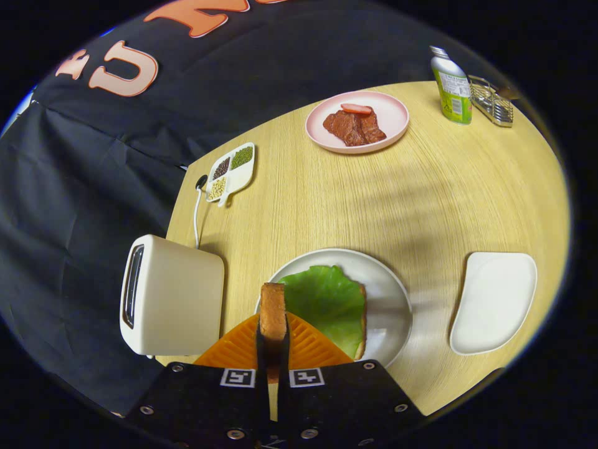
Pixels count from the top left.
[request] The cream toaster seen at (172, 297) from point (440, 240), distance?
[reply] Around 37 centimeters.
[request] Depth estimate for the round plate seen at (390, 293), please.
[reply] Around 21 centimeters.
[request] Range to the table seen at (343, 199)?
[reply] Around 30 centimeters.
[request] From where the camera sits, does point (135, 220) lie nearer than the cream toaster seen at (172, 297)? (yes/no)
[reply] No.
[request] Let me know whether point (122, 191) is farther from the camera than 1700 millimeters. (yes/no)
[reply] No.
